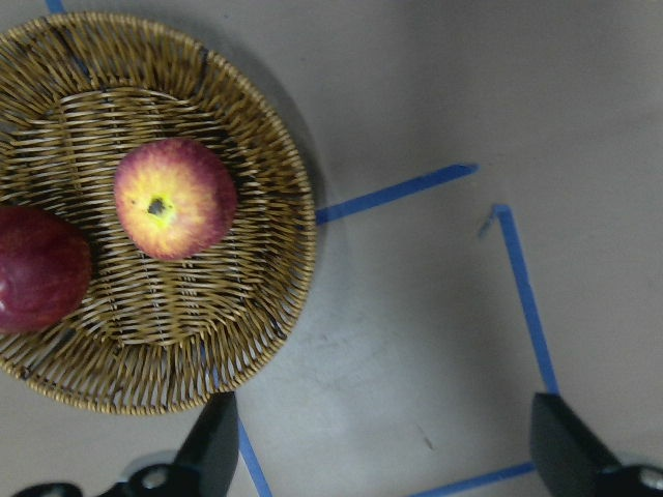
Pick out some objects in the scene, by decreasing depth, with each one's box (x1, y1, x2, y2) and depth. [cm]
wicker basket: [0, 13, 315, 414]; 31.0 cm
red apple: [0, 206, 91, 333]; 28.6 cm
red apple: [114, 138, 237, 261]; 26.5 cm

